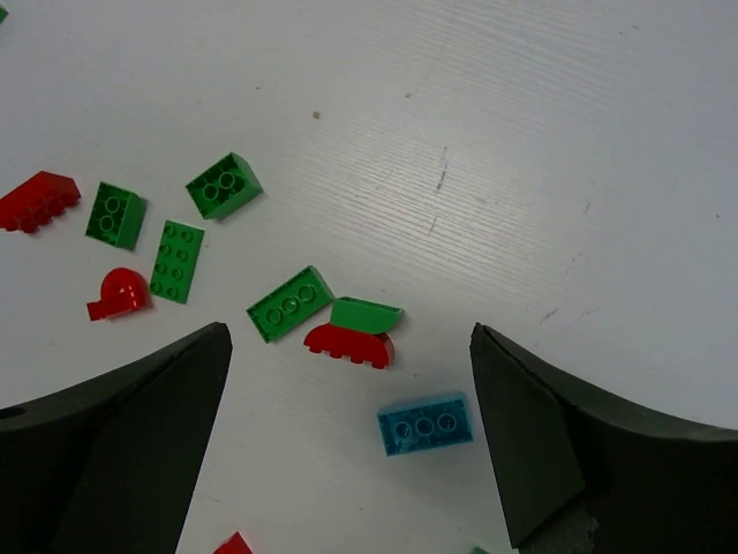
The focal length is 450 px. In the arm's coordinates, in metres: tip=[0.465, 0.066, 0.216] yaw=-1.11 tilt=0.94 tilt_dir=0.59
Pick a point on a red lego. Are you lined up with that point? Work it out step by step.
Red lego: pixel (42, 199)
Where the gripper would land if lowered straight down: (408, 315)
Offset right in the image ≈ -0.301 m
Offset up in the image ≈ 0.094 m
Image right, in the arm's axes = (cos(yaw), sin(yaw)) = (cos(-1.11), sin(-1.11)) = (0.445, -0.896)
Image up, in the arm's axes = (-sin(yaw), cos(yaw)) = (0.896, 0.445)
Move = offset right × image right + offset up × image up = -0.301 × (0.445, -0.896) + 0.094 × (0.896, 0.445) = (-0.050, 0.312) m
Goal = tip + move = (0.465, 0.066) + (-0.050, 0.312) = (0.415, 0.378) m
Length of the move = √((-0.050)² + 0.312²) = 0.316 m
Lined up (within 0.02 m)? 0.316 ≥ 0.02, so no
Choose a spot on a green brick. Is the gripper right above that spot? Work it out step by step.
Green brick: pixel (228, 184)
Where the gripper would land if lowered straight down: (408, 315)
Offset right in the image ≈ -0.140 m
Offset up in the image ≈ 0.102 m
Image right, in the arm's axes = (cos(yaw), sin(yaw)) = (cos(-1.11), sin(-1.11)) = (0.445, -0.896)
Image up, in the arm's axes = (-sin(yaw), cos(yaw)) = (0.896, 0.445)
Move = offset right × image right + offset up × image up = -0.140 × (0.445, -0.896) + 0.102 × (0.896, 0.445) = (0.029, 0.171) m
Goal = tip + move = (0.465, 0.066) + (0.029, 0.171) = (0.494, 0.237) m
Length of the move = √(0.029² + 0.171²) = 0.173 m
Lined up (within 0.02 m)? 0.173 ≥ 0.02, so no
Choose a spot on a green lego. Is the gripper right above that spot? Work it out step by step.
Green lego: pixel (306, 293)
Where the gripper would land if lowered straight down: (408, 315)
Offset right in the image ≈ -0.079 m
Offset up in the image ≈ 0.016 m
Image right, in the arm's axes = (cos(yaw), sin(yaw)) = (cos(-1.11), sin(-1.11)) = (0.445, -0.896)
Image up, in the arm's axes = (-sin(yaw), cos(yaw)) = (0.896, 0.445)
Move = offset right × image right + offset up × image up = -0.079 × (0.445, -0.896) + 0.016 × (0.896, 0.445) = (-0.021, 0.078) m
Goal = tip + move = (0.465, 0.066) + (-0.021, 0.078) = (0.444, 0.144) m
Length of the move = √((-0.021)² + 0.078²) = 0.081 m
Lined up (within 0.02 m)? 0.081 ≥ 0.02, so no
